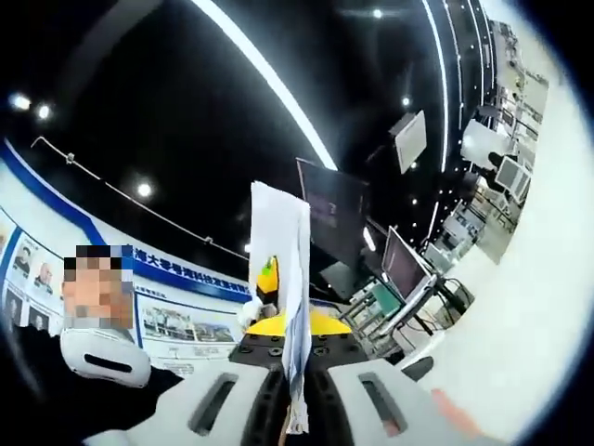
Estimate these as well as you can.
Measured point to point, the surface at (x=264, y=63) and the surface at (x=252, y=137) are 0.89 metres apart.
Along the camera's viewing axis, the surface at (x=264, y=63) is 1.17 metres out.
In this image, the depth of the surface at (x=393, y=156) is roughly 3.07 metres.
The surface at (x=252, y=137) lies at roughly 1.97 metres from the camera.
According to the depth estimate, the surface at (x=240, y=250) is 2.83 metres from the camera.
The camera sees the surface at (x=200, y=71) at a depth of 1.25 metres.
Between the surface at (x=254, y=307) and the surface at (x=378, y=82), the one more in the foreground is the surface at (x=254, y=307).
